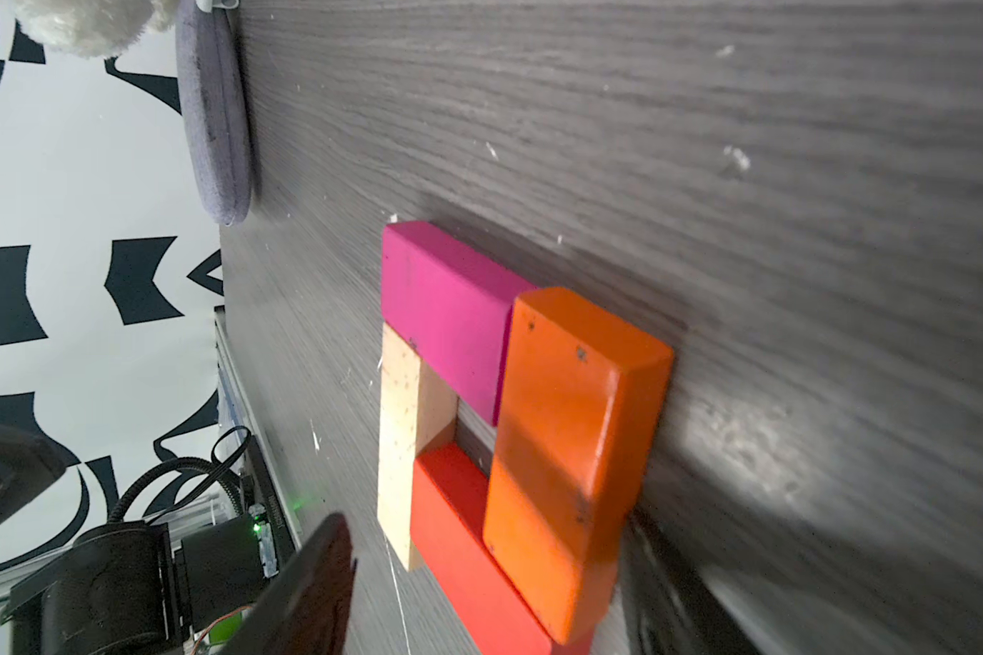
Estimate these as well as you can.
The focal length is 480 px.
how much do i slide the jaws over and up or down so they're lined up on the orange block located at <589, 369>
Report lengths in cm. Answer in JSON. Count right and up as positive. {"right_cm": 1.5, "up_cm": 3.6}
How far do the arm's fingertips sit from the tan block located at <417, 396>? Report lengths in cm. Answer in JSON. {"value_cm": 5.1}
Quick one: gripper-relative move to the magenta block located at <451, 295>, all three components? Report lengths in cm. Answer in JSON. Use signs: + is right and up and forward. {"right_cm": -1.2, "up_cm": 3.0, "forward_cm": 3.7}
